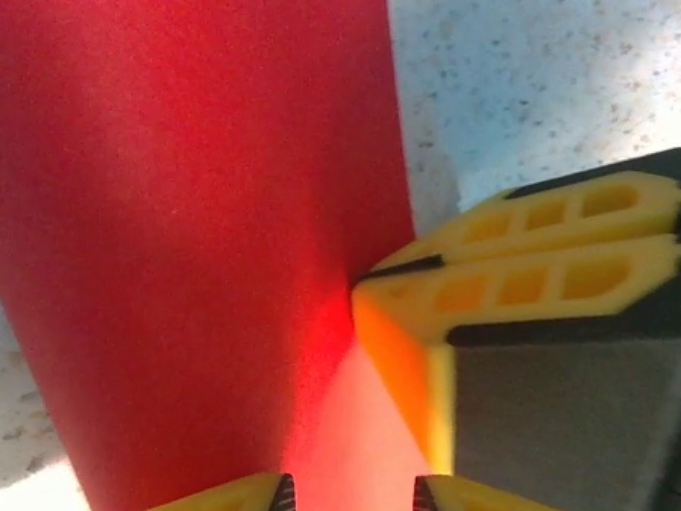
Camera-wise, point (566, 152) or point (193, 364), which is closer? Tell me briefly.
I'd say point (193, 364).
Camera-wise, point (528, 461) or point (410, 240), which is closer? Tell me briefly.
I'd say point (528, 461).
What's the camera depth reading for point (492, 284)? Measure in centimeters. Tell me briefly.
Point (492, 284) sits about 10.2 centimetres away.
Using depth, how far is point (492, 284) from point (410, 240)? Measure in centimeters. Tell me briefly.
It comes to 3.6 centimetres.
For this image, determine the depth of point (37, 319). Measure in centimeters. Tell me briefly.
Somewhere near 8.9 centimetres.
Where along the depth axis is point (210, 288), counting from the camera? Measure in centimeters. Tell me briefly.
10.3 centimetres, roughly.
